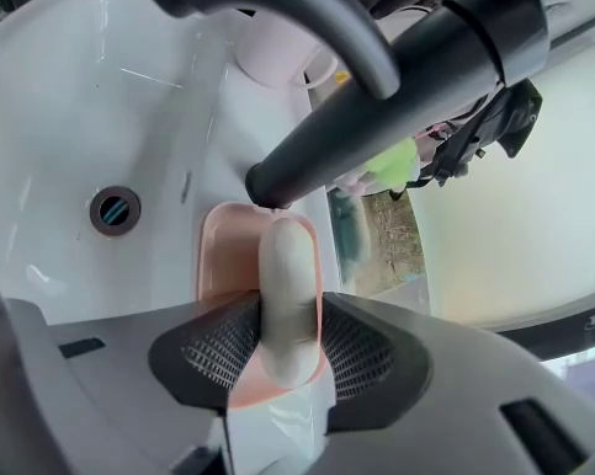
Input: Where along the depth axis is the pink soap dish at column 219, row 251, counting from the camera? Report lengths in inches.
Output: 4.3
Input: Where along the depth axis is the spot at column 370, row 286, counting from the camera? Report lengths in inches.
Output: 44.5
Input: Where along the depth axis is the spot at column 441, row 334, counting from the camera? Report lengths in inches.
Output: 2.2
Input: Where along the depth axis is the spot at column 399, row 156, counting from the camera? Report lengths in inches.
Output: 10.7
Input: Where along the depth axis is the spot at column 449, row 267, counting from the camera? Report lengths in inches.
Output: 25.7
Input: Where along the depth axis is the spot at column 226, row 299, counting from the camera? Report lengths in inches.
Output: 4.0
